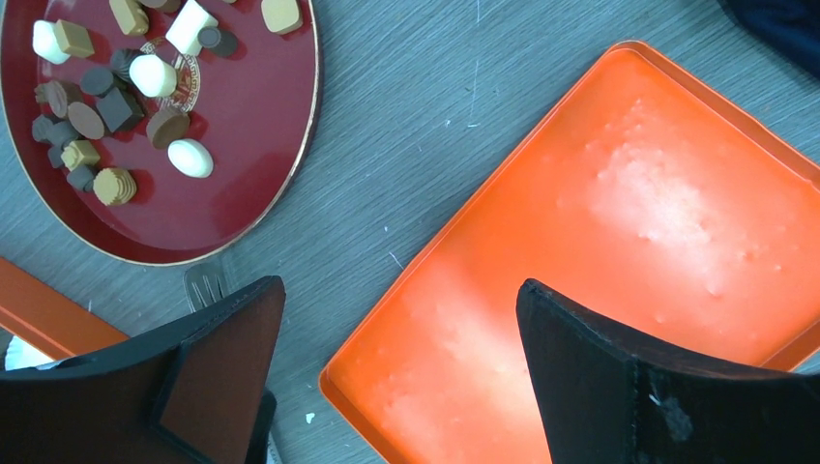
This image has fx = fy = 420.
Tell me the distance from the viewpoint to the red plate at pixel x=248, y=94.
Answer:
32 cm from the camera.
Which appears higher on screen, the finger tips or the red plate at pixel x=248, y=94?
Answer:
The red plate at pixel x=248, y=94 is higher in the image.
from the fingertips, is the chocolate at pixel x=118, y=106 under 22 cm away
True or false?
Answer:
false
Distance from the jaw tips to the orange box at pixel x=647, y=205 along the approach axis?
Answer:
Still 10 cm.
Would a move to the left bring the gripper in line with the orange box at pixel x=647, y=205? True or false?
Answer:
false
